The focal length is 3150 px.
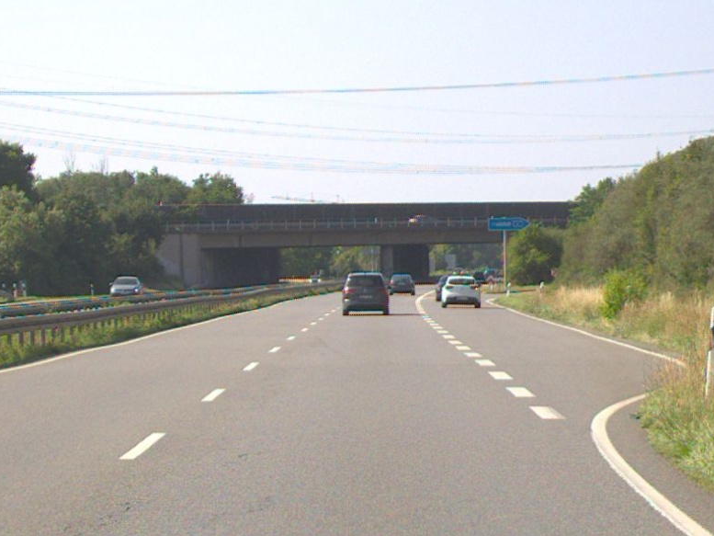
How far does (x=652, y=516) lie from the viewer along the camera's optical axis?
19.5m

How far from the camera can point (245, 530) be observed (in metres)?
18.5

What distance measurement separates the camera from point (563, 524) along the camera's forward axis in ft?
62.5

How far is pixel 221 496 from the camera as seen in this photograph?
21.0 metres

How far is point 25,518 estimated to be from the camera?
19007mm

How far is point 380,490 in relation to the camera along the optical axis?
70.8 feet

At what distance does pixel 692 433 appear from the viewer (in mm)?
28066

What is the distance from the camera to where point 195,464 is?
79.4 ft

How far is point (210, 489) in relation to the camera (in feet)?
71.2

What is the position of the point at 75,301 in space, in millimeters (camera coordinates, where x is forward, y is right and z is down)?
(74233, -6617, 769)
